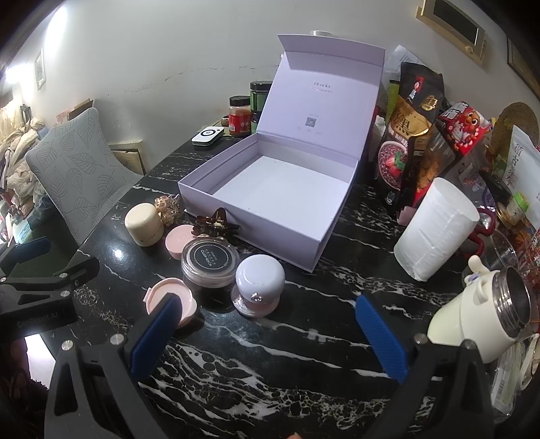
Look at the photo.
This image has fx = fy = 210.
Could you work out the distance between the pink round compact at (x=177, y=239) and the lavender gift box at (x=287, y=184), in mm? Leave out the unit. 214
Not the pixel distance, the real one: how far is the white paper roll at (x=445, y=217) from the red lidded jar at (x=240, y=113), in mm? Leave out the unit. 506
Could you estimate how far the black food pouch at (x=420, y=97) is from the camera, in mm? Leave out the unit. 205
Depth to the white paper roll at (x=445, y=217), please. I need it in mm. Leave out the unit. 172
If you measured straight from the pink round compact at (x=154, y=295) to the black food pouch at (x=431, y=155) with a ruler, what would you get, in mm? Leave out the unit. 478
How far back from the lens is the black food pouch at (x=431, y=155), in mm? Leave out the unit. 263
